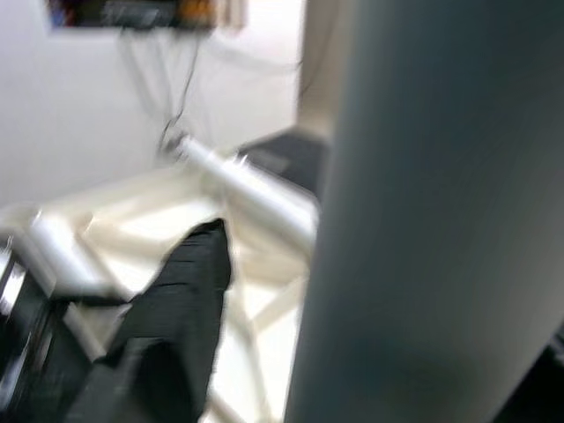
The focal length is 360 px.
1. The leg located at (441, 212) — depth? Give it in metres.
0.045 metres, roughly.
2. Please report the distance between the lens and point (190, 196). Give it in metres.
Somewhere near 0.556 metres.
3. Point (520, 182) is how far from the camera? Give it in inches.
The camera is 1.6 inches from point (520, 182).
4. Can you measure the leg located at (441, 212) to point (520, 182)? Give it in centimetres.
Just about 0.9 centimetres.
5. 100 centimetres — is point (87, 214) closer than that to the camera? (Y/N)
Y
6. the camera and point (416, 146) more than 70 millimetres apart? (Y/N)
N
